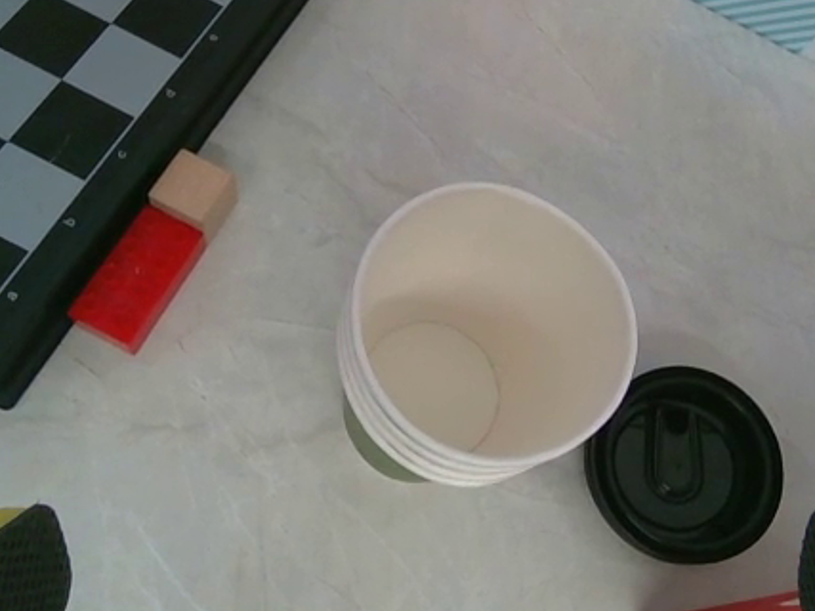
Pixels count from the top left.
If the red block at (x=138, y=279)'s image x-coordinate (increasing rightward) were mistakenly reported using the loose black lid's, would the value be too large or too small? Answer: Too large
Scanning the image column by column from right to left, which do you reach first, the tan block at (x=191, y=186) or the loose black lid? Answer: The loose black lid
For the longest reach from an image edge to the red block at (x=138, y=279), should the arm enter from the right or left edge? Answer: Right
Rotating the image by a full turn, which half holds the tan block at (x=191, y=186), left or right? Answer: Left
